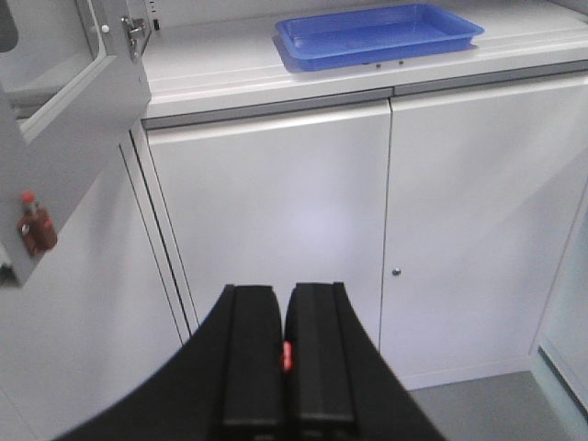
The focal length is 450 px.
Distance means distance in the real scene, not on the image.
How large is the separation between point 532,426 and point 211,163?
40.94 inches

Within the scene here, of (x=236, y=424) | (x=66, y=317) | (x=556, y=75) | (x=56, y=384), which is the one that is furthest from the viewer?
(x=56, y=384)

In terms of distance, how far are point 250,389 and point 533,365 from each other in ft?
4.75

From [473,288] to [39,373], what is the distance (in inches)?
38.48

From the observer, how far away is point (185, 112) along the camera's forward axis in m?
0.72

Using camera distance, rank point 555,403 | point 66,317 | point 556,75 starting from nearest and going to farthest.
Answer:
point 556,75 < point 66,317 < point 555,403

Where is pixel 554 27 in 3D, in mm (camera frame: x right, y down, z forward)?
(498, -317, 839)

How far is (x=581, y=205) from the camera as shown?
94.9 centimetres

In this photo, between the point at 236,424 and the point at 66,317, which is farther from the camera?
the point at 66,317

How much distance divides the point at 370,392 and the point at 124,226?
2.616 ft

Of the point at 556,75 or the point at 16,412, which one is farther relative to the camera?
the point at 16,412

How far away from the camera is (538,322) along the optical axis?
1.16 metres

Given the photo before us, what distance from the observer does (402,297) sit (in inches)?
40.35

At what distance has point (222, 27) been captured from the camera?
1.03 meters

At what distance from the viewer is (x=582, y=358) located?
1093 millimetres

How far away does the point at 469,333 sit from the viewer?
1.14m

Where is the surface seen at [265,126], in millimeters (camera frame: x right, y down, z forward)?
(-29, -122, 754)

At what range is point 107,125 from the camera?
55.1cm

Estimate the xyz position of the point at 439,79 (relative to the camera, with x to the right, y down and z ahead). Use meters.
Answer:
(0.255, -0.196, 0.746)

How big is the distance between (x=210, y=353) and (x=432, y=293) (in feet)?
3.37

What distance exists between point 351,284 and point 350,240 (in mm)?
115

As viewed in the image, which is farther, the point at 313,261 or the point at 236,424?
the point at 313,261

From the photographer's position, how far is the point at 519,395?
1.21 m
